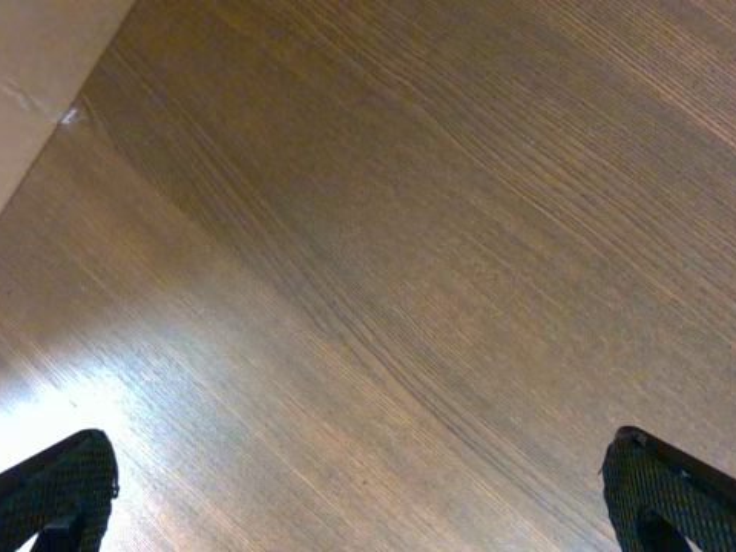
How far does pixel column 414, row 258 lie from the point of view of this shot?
36.9 centimetres, roughly.

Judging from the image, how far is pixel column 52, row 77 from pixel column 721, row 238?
52.0 centimetres or so.

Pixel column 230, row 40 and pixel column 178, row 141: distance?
I get 9.2 centimetres.

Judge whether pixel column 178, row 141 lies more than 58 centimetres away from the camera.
nope

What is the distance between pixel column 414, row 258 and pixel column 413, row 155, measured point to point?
Just about 7.6 centimetres.

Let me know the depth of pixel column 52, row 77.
Close to 40.9 centimetres.

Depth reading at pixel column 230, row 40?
The depth is 40.1 centimetres.

